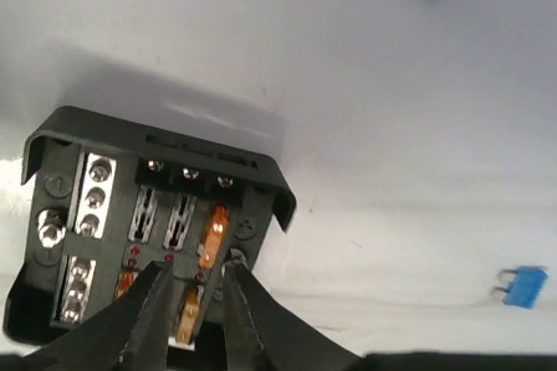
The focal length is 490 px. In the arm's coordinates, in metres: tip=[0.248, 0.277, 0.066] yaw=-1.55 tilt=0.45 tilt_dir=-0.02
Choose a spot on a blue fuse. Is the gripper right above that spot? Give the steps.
Blue fuse: pixel (524, 282)
Going straight down, the gripper lands at: (189, 236)
Offset right in the picture ≈ 0.147 m
Offset up in the picture ≈ -0.040 m
Picture right, in the arm's axes = (cos(yaw), sin(yaw)) = (cos(-1.55), sin(-1.55)) = (0.021, -1.000)
Picture up, in the arm's axes = (-sin(yaw), cos(yaw)) = (1.000, 0.021)
Move = offset right × picture right + offset up × picture up = 0.147 × (0.021, -1.000) + (-0.040) × (1.000, 0.021) = (-0.037, -0.148) m
New position = tip + move = (0.248, 0.277) + (-0.037, -0.148) = (0.211, 0.129) m
Length of the move = √((-0.037)² + (-0.148)²) = 0.153 m
Lined up (within 0.02 m)? 0.153 ≥ 0.02, so no
